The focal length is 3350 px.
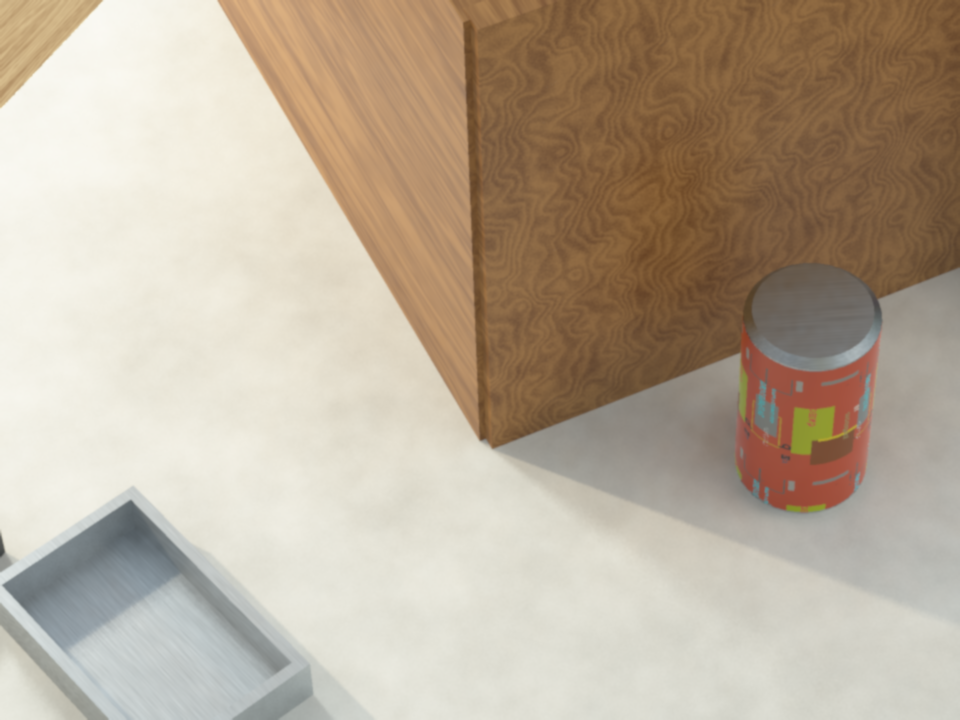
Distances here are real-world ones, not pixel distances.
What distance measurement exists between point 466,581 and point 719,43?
0.30m

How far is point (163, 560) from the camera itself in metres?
1.65

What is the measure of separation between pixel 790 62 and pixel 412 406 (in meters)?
0.28

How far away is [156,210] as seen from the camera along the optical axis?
1.80 metres

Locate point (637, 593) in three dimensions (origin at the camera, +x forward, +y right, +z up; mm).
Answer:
(1638, 77, -114)

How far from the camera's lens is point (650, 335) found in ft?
5.53

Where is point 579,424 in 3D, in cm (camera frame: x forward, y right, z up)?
(170.4, 5.1, -3.3)

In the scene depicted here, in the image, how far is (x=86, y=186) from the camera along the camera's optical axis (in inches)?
71.41

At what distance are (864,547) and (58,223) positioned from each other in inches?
18.54

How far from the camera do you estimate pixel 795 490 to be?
1.65 m

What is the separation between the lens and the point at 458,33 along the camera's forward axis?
1476 millimetres

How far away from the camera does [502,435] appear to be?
169.0 centimetres

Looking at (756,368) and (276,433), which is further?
(276,433)

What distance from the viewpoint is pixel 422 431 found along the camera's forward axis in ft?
5.59

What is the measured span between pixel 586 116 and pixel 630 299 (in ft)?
0.48

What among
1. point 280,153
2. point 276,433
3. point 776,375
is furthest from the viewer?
point 280,153

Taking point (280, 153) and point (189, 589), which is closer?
point (189, 589)
